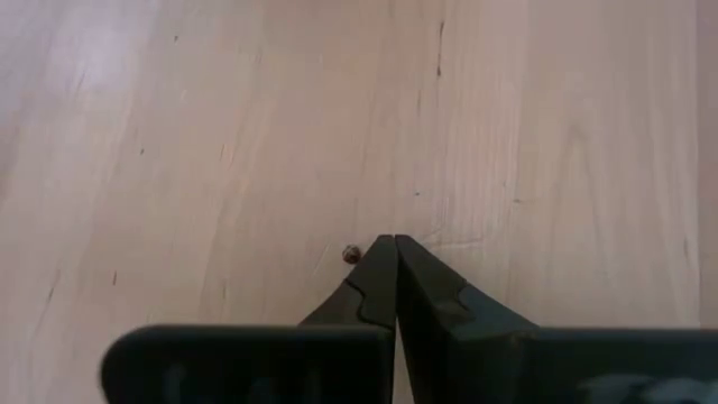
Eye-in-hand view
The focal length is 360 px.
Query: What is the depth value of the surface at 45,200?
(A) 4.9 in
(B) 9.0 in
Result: A
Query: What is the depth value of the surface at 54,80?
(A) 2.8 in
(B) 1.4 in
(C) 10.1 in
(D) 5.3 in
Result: D
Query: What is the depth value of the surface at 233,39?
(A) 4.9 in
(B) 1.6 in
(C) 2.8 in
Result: A
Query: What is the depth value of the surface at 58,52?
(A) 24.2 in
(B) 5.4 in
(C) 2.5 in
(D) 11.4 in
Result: B
